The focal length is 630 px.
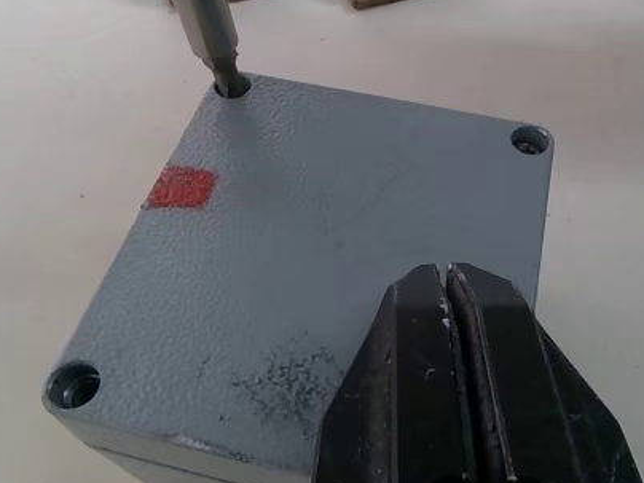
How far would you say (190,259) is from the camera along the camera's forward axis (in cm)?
10.8

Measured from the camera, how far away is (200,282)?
0.106 meters

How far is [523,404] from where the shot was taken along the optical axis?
6.2 centimetres

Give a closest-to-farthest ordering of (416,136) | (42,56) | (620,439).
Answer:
(620,439), (416,136), (42,56)

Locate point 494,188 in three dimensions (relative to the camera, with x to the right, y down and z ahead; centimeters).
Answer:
(3.2, -1.0, 11.3)

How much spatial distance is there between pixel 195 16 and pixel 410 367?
0.224ft

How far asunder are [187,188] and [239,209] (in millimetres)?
11

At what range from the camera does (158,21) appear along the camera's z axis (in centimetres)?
22.6

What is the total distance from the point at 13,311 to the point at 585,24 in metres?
0.202

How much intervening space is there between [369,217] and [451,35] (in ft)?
0.429

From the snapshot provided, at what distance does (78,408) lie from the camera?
96 millimetres

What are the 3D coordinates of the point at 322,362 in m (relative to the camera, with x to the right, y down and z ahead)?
(0.000, 0.018, 0.097)

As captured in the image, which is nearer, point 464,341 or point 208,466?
point 464,341

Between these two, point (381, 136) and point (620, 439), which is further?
point (381, 136)

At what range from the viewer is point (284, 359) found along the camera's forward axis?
0.098 metres

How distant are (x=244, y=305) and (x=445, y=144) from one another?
49mm

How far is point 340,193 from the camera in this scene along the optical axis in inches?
4.49

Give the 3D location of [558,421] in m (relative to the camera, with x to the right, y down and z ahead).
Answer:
(0.024, 0.018, 0.061)

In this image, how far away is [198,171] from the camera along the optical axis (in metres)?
0.118

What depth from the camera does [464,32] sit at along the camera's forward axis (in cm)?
21.7

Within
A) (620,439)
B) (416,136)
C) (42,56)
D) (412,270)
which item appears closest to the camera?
(620,439)

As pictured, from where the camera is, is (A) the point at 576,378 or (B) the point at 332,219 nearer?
(A) the point at 576,378

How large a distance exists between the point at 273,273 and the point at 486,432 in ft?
0.172
